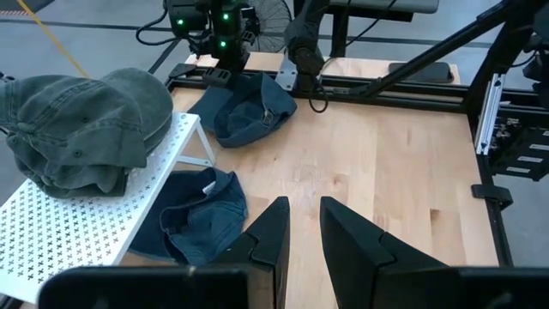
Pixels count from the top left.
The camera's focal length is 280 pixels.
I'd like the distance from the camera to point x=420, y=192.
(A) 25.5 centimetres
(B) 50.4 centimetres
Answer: B
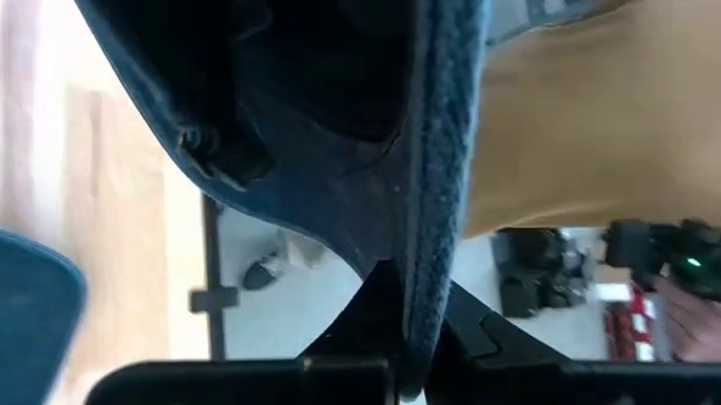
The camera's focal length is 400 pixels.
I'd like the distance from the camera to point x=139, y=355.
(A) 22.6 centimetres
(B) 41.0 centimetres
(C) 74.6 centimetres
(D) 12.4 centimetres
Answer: B
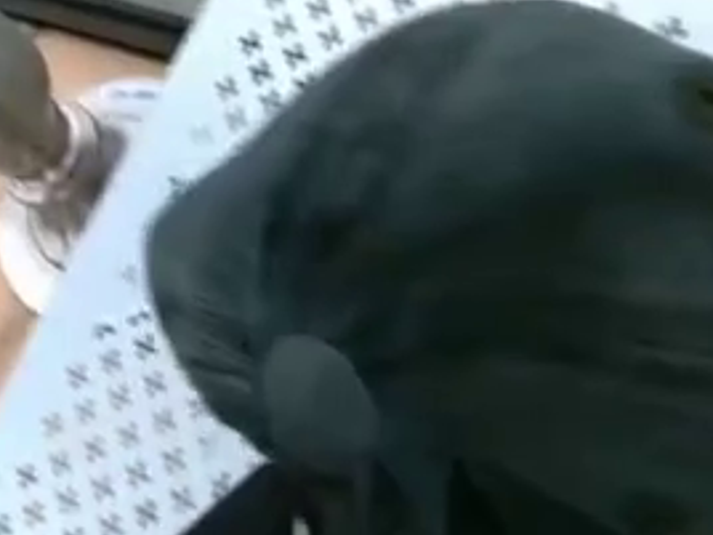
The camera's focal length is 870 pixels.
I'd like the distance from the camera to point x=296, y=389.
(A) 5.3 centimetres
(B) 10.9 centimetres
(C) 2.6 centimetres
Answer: B
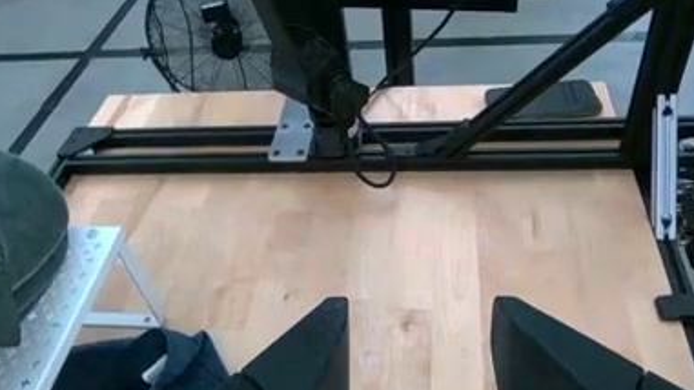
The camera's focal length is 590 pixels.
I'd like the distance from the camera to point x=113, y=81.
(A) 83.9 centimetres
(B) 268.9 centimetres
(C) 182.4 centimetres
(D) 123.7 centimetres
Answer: B
